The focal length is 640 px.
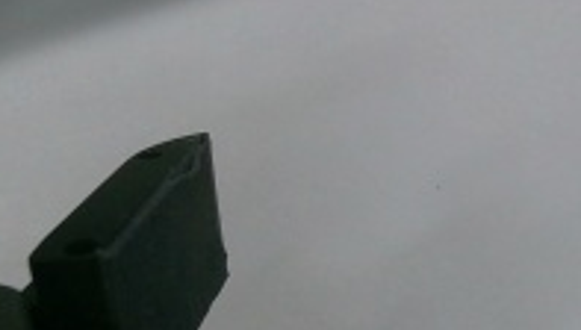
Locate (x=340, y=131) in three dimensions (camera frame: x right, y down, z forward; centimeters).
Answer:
(1.5, -1.0, 18.5)

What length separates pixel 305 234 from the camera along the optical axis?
0.167 meters

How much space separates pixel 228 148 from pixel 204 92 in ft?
0.069

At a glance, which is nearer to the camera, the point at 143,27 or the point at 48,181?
the point at 48,181

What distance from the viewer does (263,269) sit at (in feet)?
0.531

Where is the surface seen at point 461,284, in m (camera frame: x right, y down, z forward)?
(0.044, 0.031, 0.158)

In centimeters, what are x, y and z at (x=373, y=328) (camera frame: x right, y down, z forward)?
(2.0, 4.0, 15.3)

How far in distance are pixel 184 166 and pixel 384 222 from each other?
0.083 metres

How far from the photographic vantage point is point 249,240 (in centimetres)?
16.6

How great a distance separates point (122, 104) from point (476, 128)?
0.334 feet

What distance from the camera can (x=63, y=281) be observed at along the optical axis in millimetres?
76

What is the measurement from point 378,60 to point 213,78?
0.050 m

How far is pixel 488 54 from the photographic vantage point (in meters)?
0.200

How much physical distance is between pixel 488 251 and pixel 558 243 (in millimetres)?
20

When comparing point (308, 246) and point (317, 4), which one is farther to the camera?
point (317, 4)

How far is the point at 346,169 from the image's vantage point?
178 millimetres

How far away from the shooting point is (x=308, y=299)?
0.516ft

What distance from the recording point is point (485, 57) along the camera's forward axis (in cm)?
20.0

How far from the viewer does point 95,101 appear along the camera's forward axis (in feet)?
0.626

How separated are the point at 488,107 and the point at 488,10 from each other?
4.2 centimetres

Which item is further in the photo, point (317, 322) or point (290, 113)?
point (290, 113)
